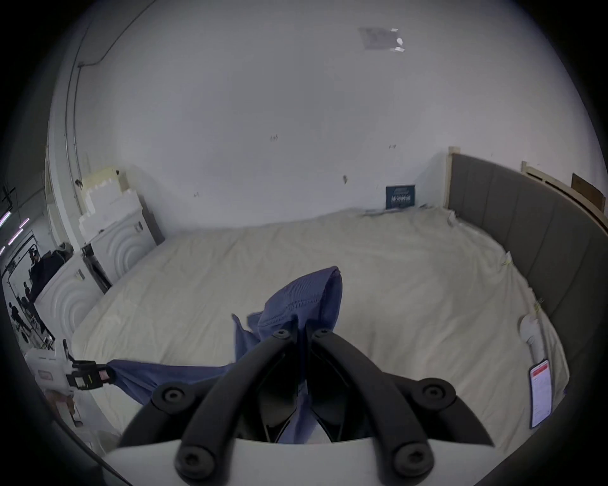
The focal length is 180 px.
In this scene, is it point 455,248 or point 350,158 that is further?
point 350,158

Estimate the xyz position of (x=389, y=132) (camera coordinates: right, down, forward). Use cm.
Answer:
(43.4, -56.7, 74.2)

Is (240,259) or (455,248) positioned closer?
(455,248)

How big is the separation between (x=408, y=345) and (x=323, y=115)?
3.221ft

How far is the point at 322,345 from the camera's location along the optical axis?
0.07 metres

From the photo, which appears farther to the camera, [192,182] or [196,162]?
[192,182]

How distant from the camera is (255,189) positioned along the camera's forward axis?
101.9 cm

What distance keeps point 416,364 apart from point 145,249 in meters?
1.78

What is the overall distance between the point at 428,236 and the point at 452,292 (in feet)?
0.97

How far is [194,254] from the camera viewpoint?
85.8 centimetres

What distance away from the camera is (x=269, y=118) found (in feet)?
2.61

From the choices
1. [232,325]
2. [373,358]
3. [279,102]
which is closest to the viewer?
[373,358]

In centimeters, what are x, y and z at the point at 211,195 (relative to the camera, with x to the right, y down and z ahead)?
(-62.3, -32.5, 107.9)

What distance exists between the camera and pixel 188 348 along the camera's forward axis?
0.37 meters

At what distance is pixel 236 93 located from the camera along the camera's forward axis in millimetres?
725

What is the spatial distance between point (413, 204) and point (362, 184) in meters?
0.34

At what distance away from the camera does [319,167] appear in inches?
35.64

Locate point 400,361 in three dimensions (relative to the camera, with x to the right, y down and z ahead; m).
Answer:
(0.190, 0.235, 0.275)

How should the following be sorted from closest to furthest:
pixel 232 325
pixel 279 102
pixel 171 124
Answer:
pixel 232 325 < pixel 279 102 < pixel 171 124

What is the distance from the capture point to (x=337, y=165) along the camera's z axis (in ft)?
2.89

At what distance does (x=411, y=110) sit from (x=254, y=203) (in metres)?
1.05

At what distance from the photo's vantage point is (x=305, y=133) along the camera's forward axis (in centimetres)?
81.9

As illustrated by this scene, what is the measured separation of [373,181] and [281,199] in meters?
0.54
